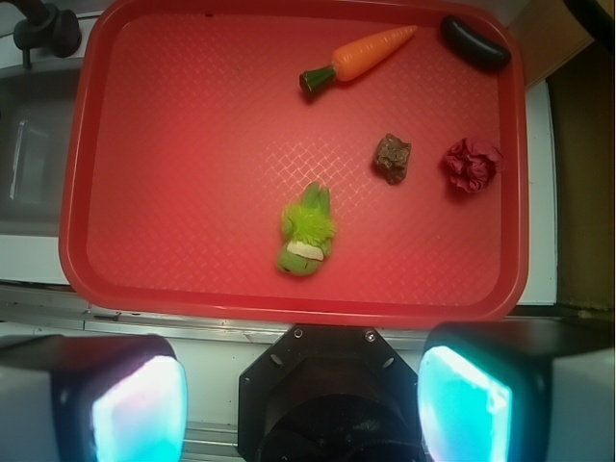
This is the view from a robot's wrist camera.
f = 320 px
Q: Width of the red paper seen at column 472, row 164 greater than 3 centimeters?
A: Yes
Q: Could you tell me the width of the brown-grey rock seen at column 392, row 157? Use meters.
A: 0.03 meters
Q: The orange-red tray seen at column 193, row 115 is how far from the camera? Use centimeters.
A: 29 centimeters
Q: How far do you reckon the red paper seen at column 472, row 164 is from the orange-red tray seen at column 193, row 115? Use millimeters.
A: 246 millimeters
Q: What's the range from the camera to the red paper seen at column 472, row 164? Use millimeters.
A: 256 millimeters
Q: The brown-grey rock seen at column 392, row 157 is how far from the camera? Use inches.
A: 11 inches
